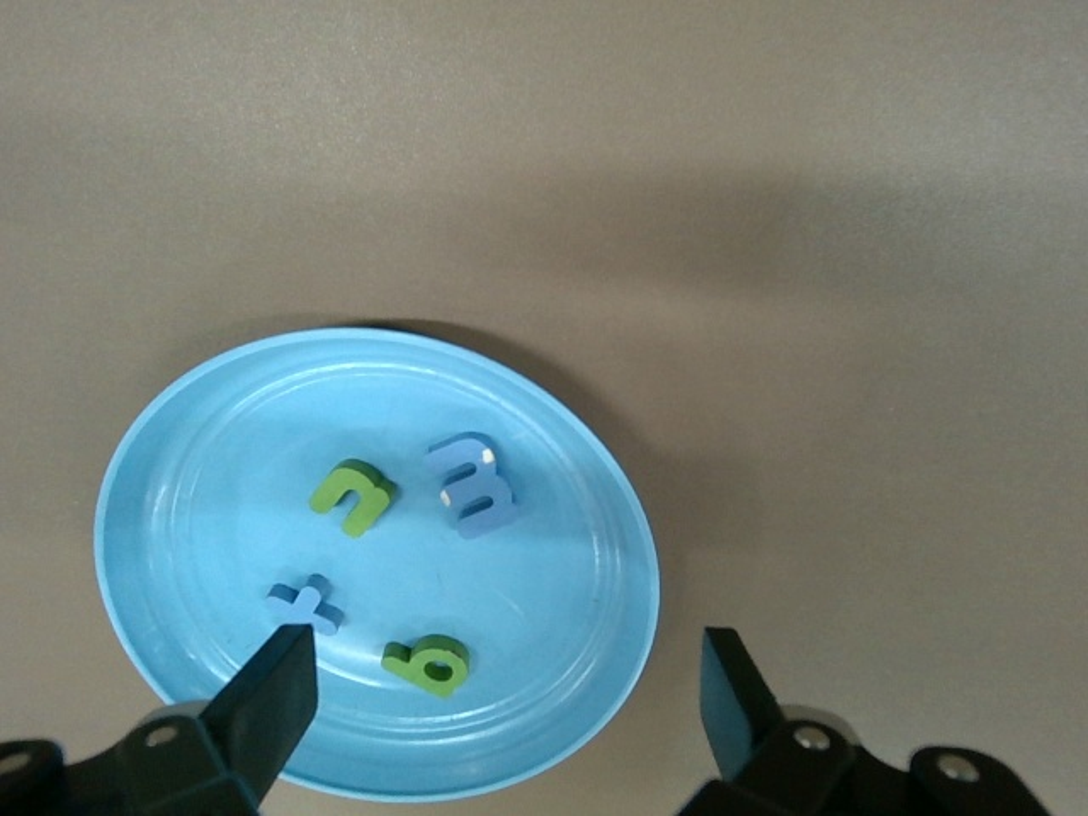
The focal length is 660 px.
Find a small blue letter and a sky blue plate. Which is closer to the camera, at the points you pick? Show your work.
Small blue letter: pixel (305, 600), depth ≈ 25.2 cm
Sky blue plate: pixel (172, 442), depth ≈ 22.5 cm
Depths: 22.5 < 25.2
Closer to the camera: sky blue plate
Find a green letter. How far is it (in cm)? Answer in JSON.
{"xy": [356, 475], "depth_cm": 23.1}
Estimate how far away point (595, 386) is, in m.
0.231
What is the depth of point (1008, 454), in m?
0.239
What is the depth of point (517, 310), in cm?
22.2
